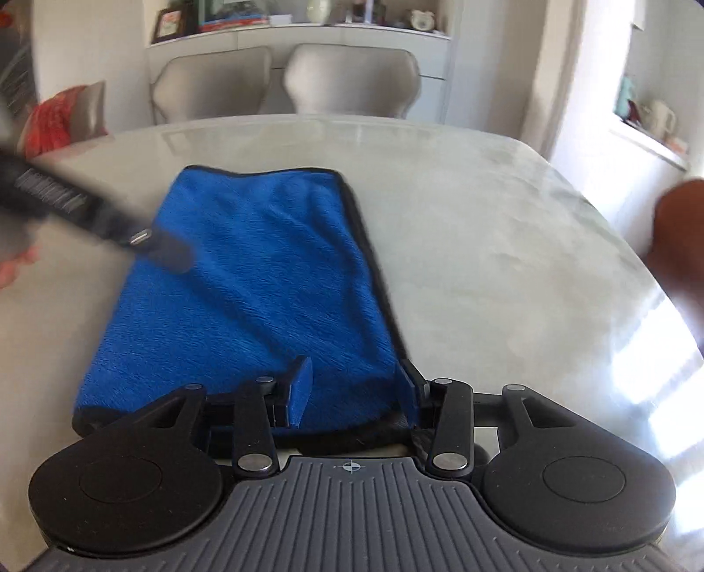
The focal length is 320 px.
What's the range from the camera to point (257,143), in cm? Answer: Approx. 45.0 centimeters
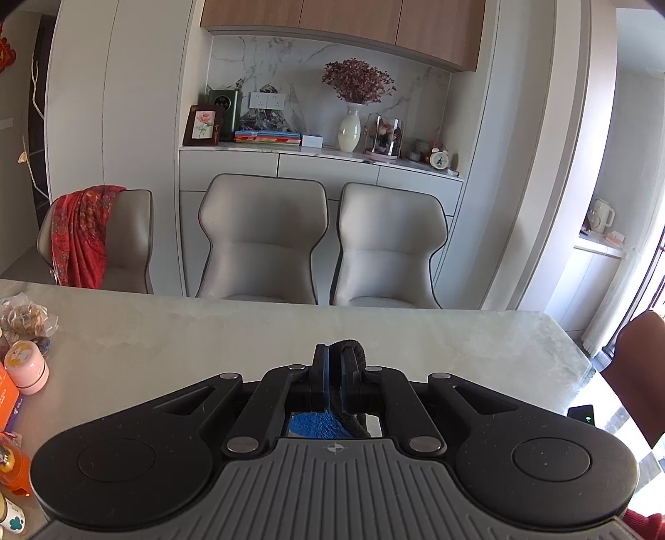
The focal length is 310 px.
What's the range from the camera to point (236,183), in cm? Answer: Approx. 101.6 centimeters
